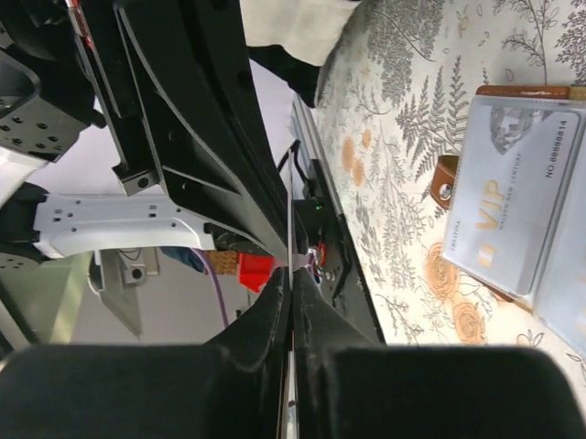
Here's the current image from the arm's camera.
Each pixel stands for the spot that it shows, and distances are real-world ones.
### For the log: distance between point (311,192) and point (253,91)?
41.1 centimeters

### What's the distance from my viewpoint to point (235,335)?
8.1 centimeters

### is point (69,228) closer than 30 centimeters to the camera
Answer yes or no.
No

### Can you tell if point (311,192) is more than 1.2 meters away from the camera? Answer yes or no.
No

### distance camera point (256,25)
40.1 centimeters

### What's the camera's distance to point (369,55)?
39.0 centimeters

